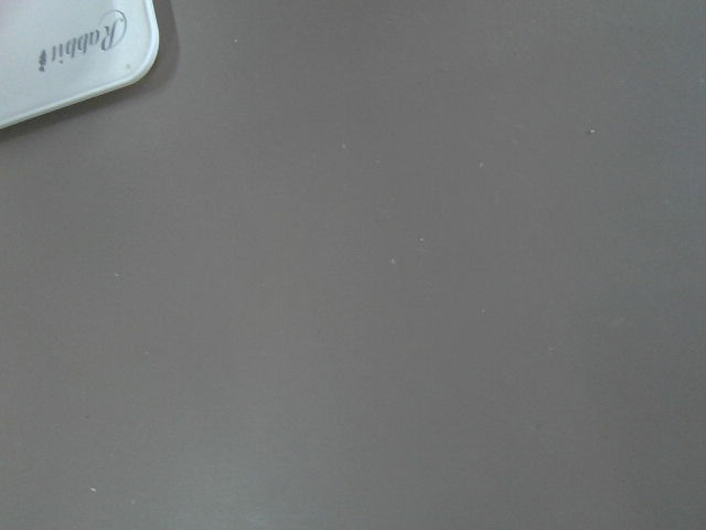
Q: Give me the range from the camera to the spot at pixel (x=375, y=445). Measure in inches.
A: 14.4in
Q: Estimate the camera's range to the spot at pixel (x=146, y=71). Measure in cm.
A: 38.4cm
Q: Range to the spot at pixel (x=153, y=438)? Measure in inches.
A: 16.0in
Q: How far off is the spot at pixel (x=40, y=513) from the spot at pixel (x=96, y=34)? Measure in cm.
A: 39.9cm
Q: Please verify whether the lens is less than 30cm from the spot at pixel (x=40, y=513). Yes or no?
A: no
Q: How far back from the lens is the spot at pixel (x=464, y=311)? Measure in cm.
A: 34.5cm
